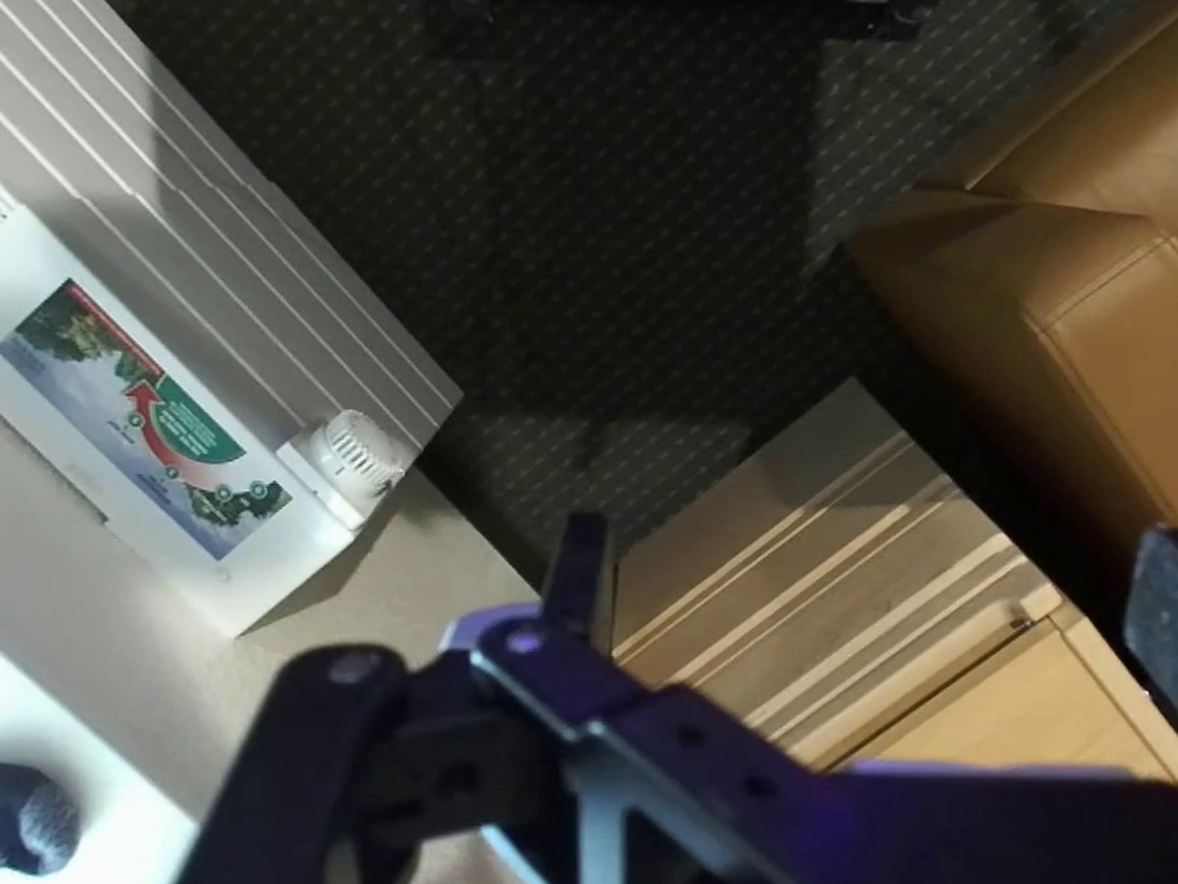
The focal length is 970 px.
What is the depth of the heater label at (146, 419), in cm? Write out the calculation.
Real size ≈ 7.7 cm
Edges: (108, 459), (180, 385)
Apparent size = √((180 - 108)² + (459 - 385)²) = 103 px
Distance from the camera = focal length · real size / apparent size = 970 · 7.7 / 103 = 72.5 cm
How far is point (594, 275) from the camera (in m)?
1.279
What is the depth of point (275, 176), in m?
1.232
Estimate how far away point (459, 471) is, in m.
1.346
